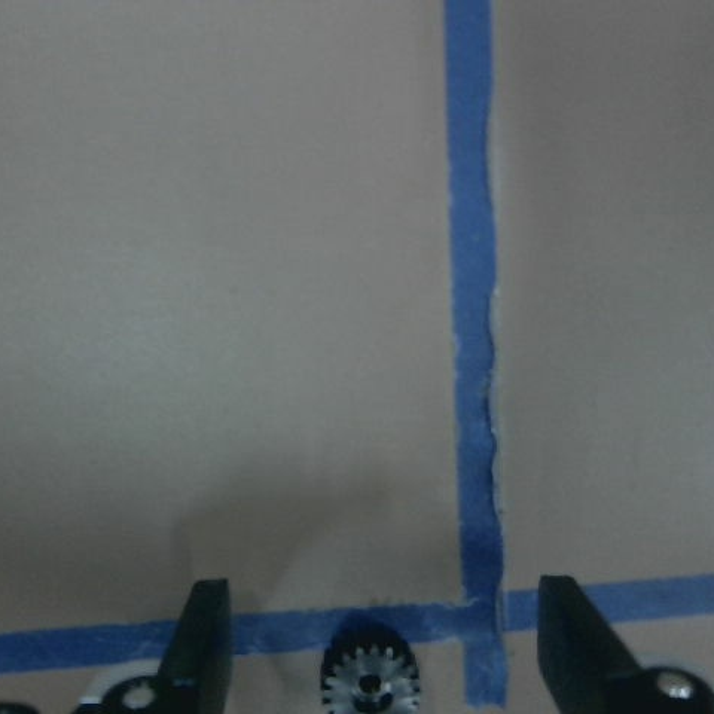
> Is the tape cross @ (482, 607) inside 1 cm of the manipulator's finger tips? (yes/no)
no
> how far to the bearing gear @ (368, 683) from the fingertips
approx. 0.7 in
